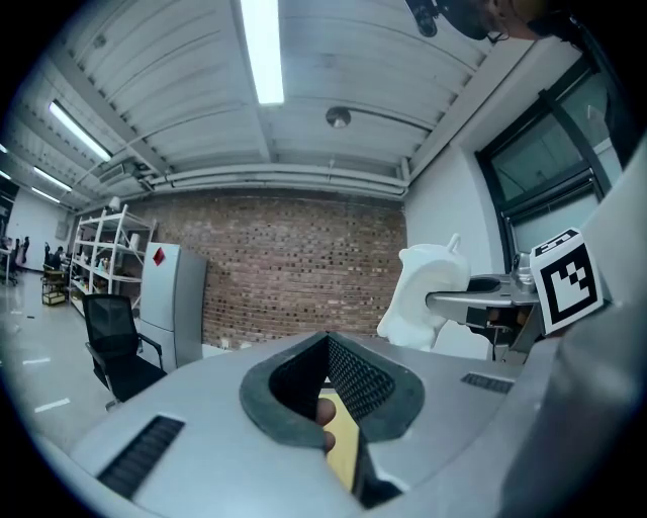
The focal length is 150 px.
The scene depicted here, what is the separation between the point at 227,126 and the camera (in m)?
1.22

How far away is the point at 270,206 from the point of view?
1867mm

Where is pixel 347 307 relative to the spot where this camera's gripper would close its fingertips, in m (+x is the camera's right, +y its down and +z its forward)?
(0.258, 0.541, 1.628)

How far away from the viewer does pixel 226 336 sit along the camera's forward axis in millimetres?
1528

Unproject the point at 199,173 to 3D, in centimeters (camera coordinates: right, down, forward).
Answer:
(-154.2, -102.9, 142.8)

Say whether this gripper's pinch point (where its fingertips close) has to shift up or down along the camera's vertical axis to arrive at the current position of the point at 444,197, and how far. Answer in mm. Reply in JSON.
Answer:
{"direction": "up", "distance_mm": 656}

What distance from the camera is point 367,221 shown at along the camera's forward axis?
6.425ft

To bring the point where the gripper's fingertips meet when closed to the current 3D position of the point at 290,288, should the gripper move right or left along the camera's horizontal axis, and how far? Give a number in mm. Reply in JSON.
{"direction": "left", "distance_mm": 401}

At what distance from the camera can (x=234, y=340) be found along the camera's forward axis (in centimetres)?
153.0

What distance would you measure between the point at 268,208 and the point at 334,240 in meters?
0.94

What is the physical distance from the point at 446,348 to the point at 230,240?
2635 millimetres

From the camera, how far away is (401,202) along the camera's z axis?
206.9 centimetres

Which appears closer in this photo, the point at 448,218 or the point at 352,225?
the point at 448,218

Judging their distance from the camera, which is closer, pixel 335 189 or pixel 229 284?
pixel 229 284

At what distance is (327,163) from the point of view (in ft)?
6.18

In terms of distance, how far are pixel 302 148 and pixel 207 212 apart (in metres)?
1.54

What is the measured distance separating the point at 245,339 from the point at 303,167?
81.87 inches

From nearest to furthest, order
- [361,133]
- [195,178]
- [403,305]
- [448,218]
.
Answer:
[403,305]
[448,218]
[361,133]
[195,178]

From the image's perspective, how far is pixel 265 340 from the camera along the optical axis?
1.57 m

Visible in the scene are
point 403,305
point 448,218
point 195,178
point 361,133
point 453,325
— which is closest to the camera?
point 403,305

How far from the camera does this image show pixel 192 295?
4.381 ft

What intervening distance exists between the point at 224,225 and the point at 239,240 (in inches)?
12.40

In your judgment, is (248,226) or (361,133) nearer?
(361,133)

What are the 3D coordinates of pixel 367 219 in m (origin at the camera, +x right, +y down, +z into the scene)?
(0.571, -0.505, 1.963)

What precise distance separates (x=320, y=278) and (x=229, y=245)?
3.971 feet

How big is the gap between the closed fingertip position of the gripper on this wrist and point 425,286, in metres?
0.12

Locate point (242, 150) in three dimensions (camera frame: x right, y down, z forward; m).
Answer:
(-1.066, -1.378, 1.591)
